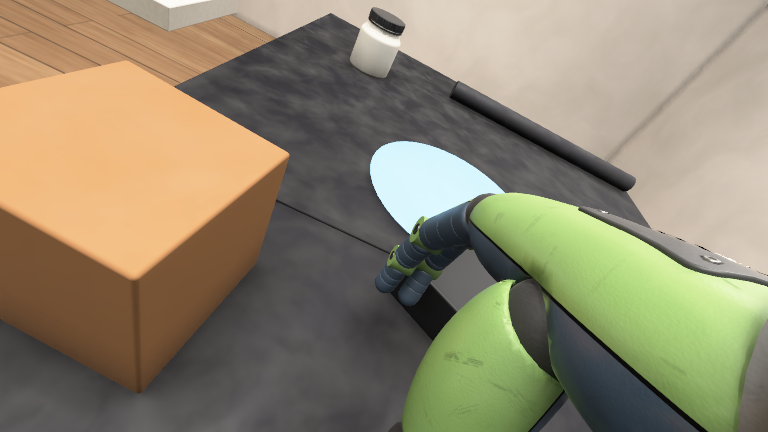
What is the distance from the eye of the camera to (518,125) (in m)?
0.688

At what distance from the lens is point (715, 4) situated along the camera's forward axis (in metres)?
1.913

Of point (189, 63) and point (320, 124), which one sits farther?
point (189, 63)

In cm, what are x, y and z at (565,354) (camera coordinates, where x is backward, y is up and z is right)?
(-6.3, -2.5, 3.2)

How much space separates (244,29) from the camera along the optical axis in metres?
2.319

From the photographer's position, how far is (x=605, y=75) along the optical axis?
221.0 cm

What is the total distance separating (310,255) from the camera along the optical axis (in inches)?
10.80

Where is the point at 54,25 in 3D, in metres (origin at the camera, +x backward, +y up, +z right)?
(-1.525, 0.827, -1.431)

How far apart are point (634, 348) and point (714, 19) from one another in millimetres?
2842

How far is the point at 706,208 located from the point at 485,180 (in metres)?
1.837

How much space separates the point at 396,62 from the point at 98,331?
27.07 inches

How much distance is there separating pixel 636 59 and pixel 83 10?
3.013 m

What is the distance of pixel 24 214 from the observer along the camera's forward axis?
0.360 ft

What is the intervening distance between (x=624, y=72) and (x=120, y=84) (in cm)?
271.3

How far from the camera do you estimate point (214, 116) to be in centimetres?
18.3

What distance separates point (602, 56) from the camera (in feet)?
7.061

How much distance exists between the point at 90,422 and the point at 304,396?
97 mm

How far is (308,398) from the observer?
20.1 centimetres

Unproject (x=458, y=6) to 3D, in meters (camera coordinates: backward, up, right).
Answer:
(-2.133, 1.272, 0.452)

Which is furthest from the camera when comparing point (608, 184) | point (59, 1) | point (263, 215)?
point (59, 1)

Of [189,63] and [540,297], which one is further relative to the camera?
[189,63]

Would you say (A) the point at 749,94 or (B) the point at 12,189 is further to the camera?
(A) the point at 749,94

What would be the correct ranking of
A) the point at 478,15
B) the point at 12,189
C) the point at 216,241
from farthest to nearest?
the point at 478,15 → the point at 216,241 → the point at 12,189
